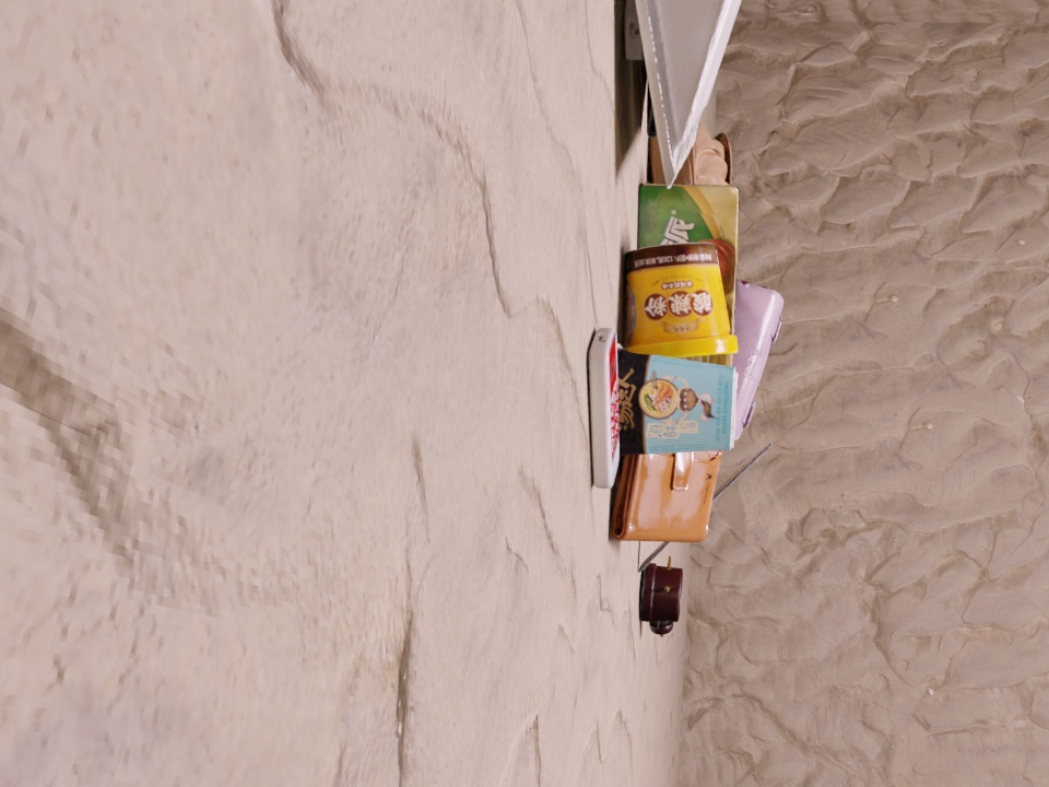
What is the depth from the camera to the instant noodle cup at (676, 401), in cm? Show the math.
Opposite edges: (619, 400), (735, 401)
Physical size across the line of sight ≈ 10.9 cm
Size in the image = sqrt((735 - 619)^2 + (401 - 400)^2) = 116 px
Focal length ≈ 1000 px
Depth = focal length * physical size / size in the image = 1000 * 10.9 / 116 = 94.0 cm
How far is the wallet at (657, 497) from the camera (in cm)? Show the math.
Opposite edges: (613, 494), (714, 494)
Physical size across the line of sight ≈ 10.5 cm
Size in the image = 714 - 613 = 101 px
Depth = focal length * physical size / size in the image = 1000 * 10.5 / 101 = 104.0 cm
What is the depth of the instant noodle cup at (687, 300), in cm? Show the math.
Opposite edges: (683, 243), (683, 357)
Physical size across the line of sight ≈ 11.7 cm
Size in the image = 357 - 243 = 114 px
Depth = focal length * physical size / size in the image = 1000 * 11.7 / 114 = 102.6 cm
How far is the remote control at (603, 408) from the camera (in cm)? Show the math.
Opposite edges: (603, 327), (605, 489)
Physical size across the line of sight ≈ 13.7 cm
Size in the image = sqrt((605 - 603)^2 + (489 - 327)^2) = 162 px
Depth = focal length * physical size / size in the image = 1000 * 13.7 / 162 = 84.6 cm
